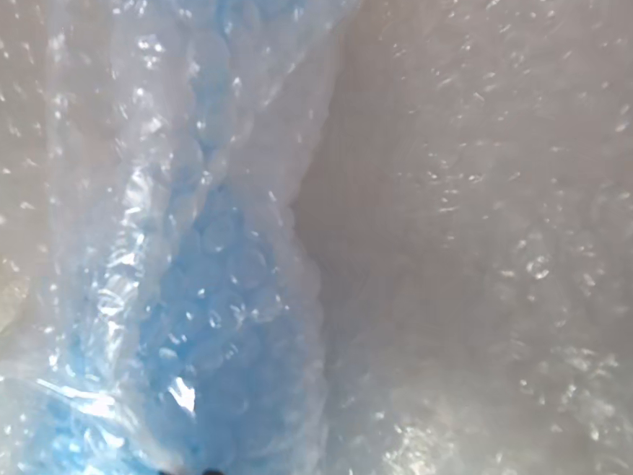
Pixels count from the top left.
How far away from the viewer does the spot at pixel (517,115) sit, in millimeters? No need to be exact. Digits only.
166
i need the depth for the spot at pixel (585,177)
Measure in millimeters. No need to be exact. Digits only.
159
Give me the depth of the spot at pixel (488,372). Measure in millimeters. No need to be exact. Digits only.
164
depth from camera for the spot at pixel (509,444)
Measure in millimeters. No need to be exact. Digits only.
161
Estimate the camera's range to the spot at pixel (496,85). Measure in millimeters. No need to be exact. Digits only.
168
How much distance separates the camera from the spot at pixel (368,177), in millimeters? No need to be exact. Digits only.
179
